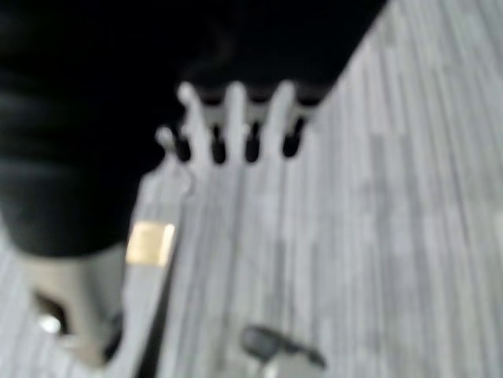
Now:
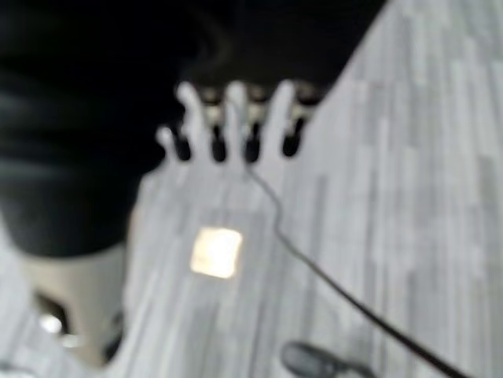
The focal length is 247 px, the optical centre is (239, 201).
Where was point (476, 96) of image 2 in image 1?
[372, 78]
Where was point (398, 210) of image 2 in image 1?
[303, 190]
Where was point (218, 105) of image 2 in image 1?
on the gripper
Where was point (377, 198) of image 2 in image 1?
[286, 181]
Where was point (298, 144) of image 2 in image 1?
on the gripper
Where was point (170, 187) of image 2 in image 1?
hidden
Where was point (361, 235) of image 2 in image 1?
[272, 216]
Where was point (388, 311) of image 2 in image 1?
[296, 280]
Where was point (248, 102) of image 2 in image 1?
on the gripper
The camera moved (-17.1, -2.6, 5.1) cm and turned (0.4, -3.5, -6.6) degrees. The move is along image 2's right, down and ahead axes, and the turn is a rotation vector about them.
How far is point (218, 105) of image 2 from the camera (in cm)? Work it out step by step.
Same point in image 1: it moves with the camera, so can't triangulate
Depth by eye ≈ 12.4 cm
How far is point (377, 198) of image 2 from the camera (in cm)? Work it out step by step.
Same point in image 1: (286, 181)
Lens distortion: small
Corrected for the turn = (286, 181) rotated by (-0.4, 3.5, 6.6) degrees = (304, 189)
Parallax in x = 304 - 377 = -73 px
Pixels from centre = 304 - 239 = 65 px
Depth = (focal length · move right - pixels from centre · move ahead) / parallax = (247 · (-17.1) - 65 · 5.1) / (-73) = (-4223.7 - 331.5) / (-73) = -4555.2 / (-73) = 62.4 cm
